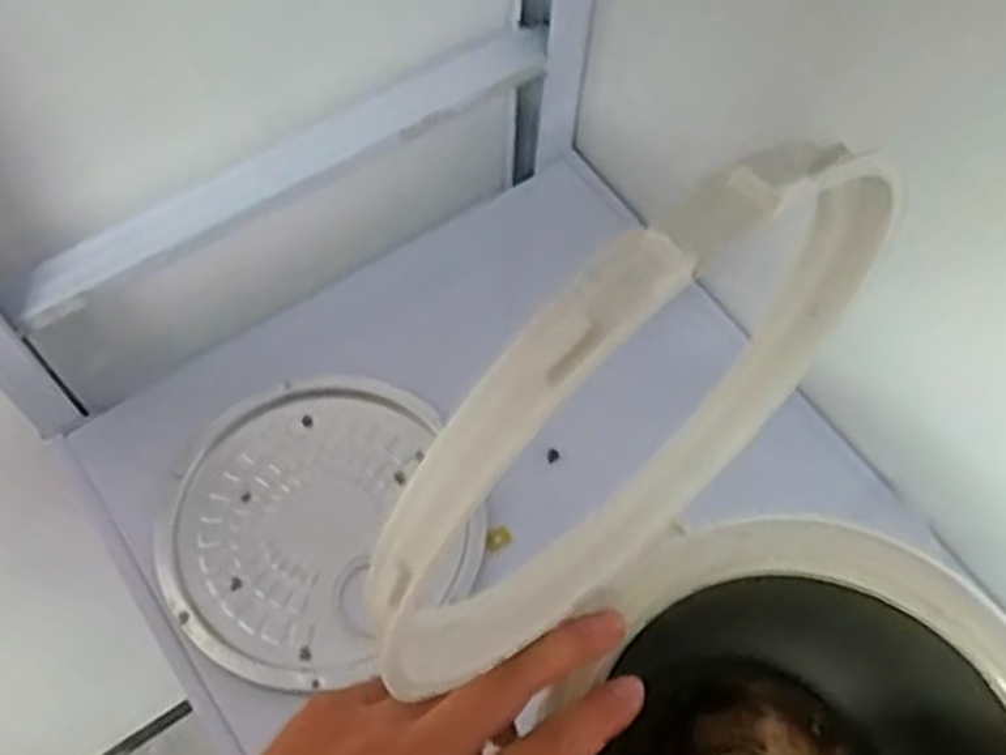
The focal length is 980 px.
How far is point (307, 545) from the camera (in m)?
0.561
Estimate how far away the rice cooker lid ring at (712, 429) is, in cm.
29.0
